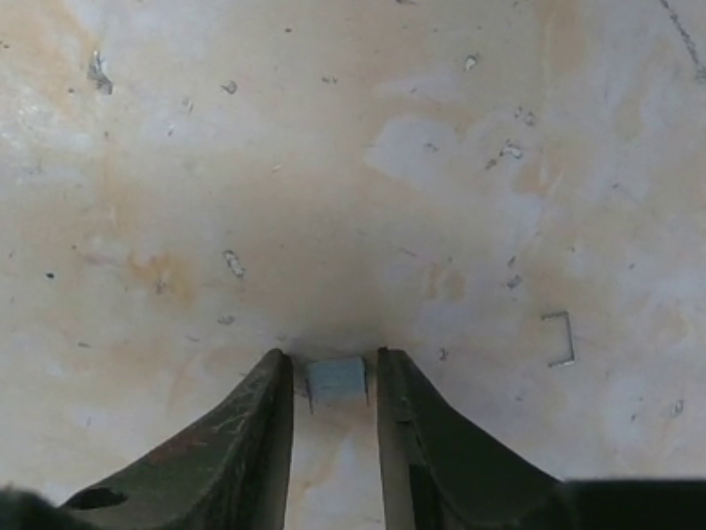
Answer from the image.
hey which is further back, the point at (223,493) or the point at (660,80)
Options: the point at (223,493) | the point at (660,80)
the point at (660,80)
Of the point at (208,475) and the point at (285,4), which lies nearer to the camera?
Options: the point at (285,4) | the point at (208,475)
the point at (208,475)
depth of the point at (639,171)
Options: 14 centimeters | 23 centimeters | 5 centimeters | 8 centimeters
14 centimeters
closer to camera: the point at (365,415) or the point at (315,47)?
Options: the point at (315,47) | the point at (365,415)
the point at (315,47)
